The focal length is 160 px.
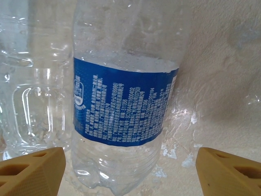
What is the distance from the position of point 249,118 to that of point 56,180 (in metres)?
0.122

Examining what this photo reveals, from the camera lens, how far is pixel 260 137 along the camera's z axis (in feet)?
0.344

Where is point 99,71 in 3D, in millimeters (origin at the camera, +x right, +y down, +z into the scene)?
(-13, -11, 71)

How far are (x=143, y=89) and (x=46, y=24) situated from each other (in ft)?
0.375

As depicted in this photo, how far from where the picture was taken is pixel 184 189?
0.143 metres

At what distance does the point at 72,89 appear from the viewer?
152mm

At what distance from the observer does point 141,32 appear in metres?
0.111

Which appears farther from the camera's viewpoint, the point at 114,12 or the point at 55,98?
the point at 55,98

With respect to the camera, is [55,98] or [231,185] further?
[55,98]

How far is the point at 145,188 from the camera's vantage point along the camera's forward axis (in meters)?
0.162

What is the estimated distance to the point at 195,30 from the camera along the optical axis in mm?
98

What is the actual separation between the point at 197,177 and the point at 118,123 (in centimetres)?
10.0

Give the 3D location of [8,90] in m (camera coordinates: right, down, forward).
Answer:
(-0.140, -0.007, 0.185)

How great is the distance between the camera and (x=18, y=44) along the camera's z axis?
15.5 centimetres

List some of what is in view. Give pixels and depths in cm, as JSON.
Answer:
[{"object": "blue label", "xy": [124, 102], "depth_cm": 7.4}]

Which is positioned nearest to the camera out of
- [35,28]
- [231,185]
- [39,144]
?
[231,185]

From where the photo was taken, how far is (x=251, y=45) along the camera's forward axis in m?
0.090

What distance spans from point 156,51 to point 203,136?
7.1 centimetres
